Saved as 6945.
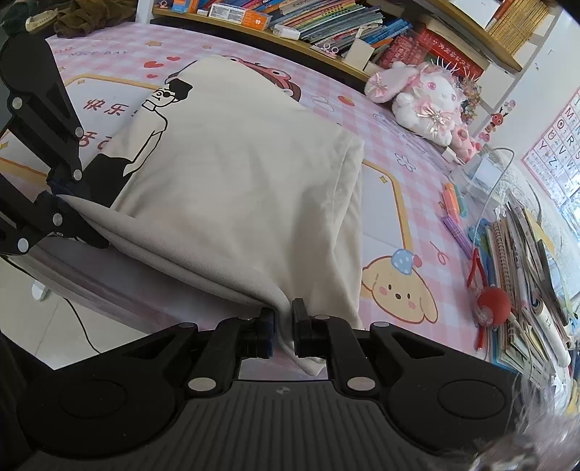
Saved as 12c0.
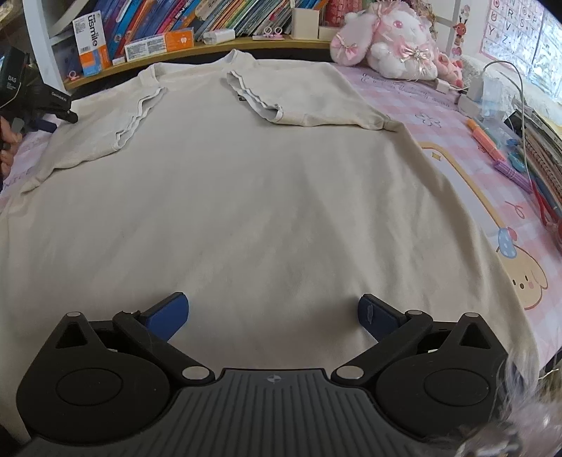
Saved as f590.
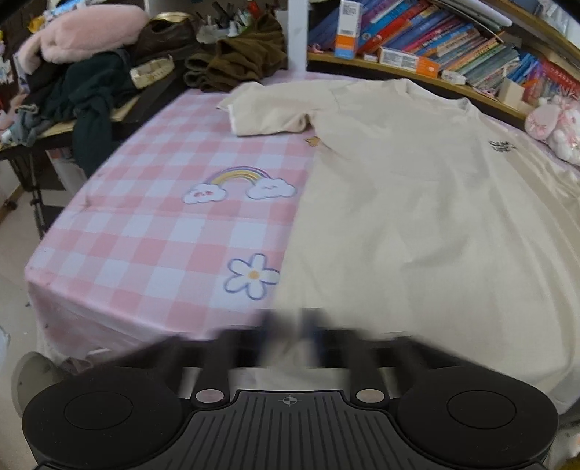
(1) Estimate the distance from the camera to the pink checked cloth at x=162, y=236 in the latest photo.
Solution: ~21.5 centimetres.
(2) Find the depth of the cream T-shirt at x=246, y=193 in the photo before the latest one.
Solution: ~20.5 centimetres.
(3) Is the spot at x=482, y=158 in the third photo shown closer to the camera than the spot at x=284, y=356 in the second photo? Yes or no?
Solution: No.
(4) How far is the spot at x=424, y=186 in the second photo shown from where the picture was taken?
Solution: ~21.6 centimetres.
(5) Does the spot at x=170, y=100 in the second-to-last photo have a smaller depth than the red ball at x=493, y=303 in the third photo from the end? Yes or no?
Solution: No.
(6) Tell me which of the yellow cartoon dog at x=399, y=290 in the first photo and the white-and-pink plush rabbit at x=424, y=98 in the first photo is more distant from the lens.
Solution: The white-and-pink plush rabbit.
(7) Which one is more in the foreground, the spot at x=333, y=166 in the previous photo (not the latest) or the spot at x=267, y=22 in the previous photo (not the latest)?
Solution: The spot at x=333, y=166 in the previous photo (not the latest).
